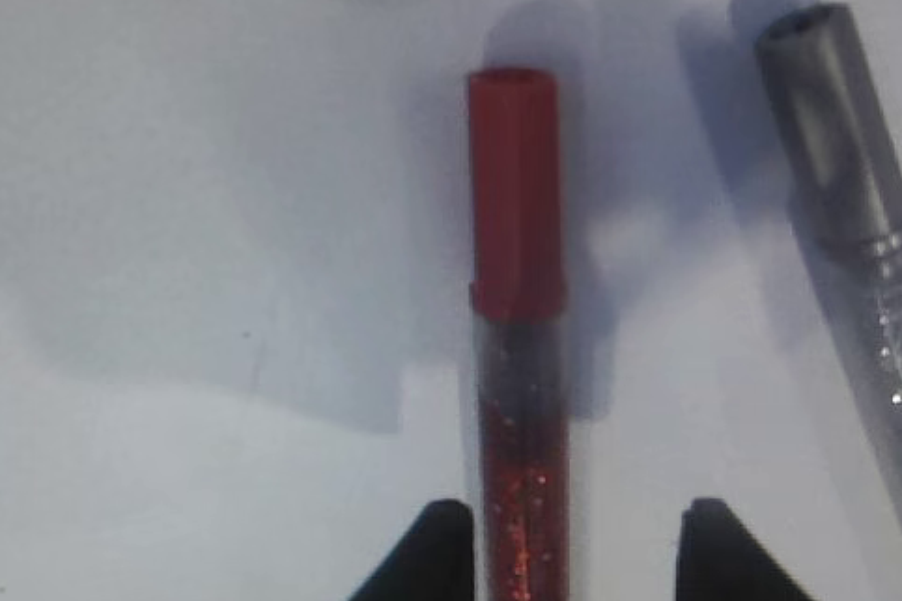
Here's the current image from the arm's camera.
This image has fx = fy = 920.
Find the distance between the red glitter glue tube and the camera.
14 cm

